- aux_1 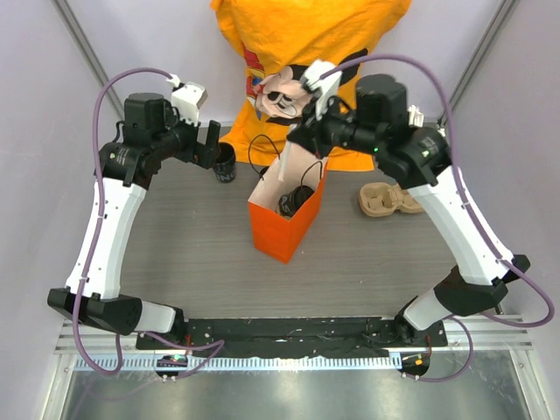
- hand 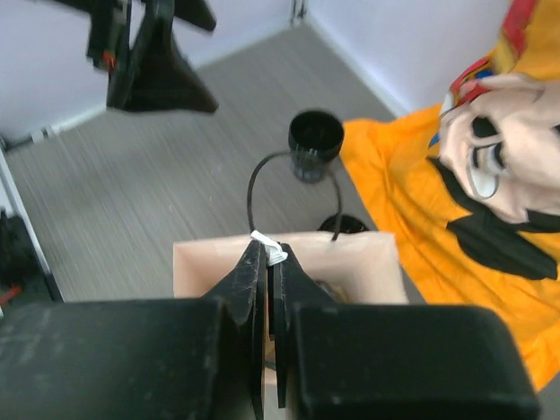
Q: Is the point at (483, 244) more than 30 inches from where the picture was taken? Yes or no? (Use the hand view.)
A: no
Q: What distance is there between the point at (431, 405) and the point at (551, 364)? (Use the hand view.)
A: 26.4 inches
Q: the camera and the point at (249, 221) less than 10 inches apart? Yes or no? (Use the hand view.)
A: no
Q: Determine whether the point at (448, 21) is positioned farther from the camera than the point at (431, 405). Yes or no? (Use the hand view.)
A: yes
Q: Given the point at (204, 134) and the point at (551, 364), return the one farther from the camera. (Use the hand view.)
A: the point at (204, 134)
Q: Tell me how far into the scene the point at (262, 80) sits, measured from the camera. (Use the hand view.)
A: 29.7 inches
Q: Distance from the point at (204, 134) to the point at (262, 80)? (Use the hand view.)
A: 7.2 inches
